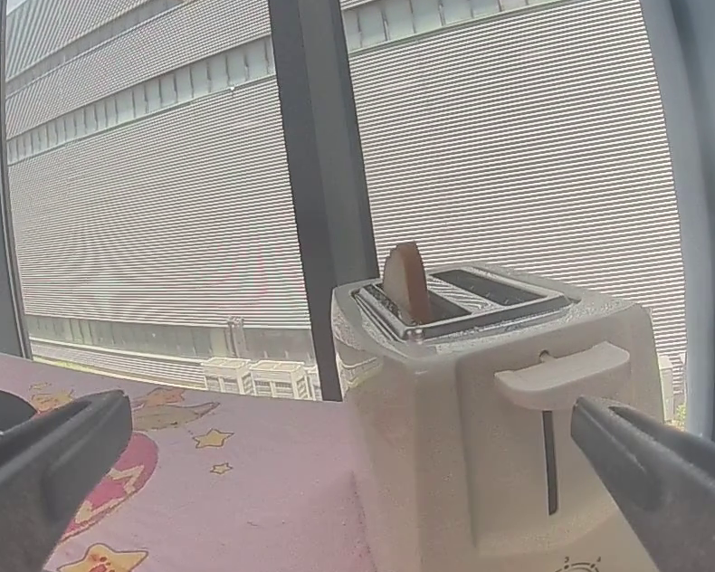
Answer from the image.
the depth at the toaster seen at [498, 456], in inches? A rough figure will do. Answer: 7 in.
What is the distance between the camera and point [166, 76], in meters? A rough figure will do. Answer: 0.96 m.
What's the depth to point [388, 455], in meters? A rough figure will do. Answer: 0.20 m.
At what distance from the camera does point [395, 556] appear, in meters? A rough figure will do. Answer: 0.21 m.
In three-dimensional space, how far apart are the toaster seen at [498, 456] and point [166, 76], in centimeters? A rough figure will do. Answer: 106 cm.
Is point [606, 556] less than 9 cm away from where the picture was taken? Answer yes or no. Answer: No.
